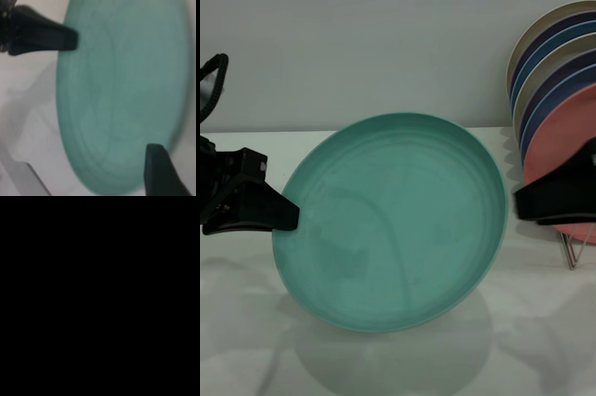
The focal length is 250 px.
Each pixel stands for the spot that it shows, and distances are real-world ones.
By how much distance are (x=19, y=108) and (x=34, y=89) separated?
0.060 metres

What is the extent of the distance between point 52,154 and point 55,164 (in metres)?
0.021

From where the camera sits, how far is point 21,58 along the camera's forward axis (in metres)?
0.658

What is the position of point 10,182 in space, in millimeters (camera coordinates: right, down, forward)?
(-351, 338, 994)

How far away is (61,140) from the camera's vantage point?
446mm

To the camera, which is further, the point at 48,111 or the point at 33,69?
the point at 33,69

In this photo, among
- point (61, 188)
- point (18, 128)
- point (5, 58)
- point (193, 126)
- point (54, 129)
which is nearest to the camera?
point (193, 126)

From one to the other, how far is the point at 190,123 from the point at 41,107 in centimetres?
30.9

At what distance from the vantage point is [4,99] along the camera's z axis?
2.051ft

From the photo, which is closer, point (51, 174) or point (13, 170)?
point (51, 174)

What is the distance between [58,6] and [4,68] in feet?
0.760

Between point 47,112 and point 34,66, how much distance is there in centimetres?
15.0

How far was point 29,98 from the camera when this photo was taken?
1.821 ft

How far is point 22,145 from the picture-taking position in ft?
1.655

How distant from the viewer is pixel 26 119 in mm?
532

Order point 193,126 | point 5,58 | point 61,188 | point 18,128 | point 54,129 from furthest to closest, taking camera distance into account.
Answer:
point 5,58 → point 18,128 → point 54,129 → point 61,188 → point 193,126

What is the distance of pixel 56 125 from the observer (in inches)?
18.34

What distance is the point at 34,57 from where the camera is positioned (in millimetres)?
614

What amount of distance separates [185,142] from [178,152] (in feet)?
0.047

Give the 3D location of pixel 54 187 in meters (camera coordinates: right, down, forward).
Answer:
(-0.073, 0.149, 0.412)

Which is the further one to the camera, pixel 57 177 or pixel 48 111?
pixel 48 111

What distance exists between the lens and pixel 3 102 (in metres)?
0.623

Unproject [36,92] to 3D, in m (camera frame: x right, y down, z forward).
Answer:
(-0.137, -0.011, 0.548)
